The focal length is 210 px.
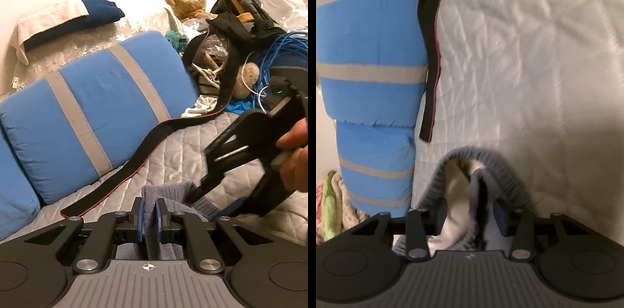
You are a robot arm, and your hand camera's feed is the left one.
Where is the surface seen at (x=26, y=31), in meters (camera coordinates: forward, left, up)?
(0.437, 0.364, 0.351)

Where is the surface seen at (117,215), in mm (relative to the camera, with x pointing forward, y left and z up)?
(97, 18, -30)

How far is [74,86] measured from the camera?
49.2 cm

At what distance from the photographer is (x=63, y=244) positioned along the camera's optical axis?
6.7cm

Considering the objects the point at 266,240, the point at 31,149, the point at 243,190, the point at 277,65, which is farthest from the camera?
the point at 277,65

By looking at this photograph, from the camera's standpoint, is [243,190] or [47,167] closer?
[243,190]

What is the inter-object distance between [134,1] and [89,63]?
0.452 metres

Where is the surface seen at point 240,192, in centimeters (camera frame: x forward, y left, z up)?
(33.2, -14.9, -6.7)

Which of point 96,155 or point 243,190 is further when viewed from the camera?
point 96,155

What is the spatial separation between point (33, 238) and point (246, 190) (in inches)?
13.12

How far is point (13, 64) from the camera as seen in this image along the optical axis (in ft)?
1.989

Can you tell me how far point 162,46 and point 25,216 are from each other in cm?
62.8

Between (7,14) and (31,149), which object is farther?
(7,14)

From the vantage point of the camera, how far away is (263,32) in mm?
520

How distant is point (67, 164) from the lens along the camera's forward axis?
0.478 meters

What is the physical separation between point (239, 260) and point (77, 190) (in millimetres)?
498

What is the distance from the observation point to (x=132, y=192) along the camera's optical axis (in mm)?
464

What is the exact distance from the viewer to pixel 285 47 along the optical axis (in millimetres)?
474

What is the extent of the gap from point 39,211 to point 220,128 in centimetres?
53.0

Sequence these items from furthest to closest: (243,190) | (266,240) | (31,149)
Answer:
(31,149), (243,190), (266,240)

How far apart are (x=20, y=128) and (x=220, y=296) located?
0.532m

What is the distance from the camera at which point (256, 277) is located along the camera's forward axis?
0.164 ft

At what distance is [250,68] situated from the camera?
54.3 centimetres
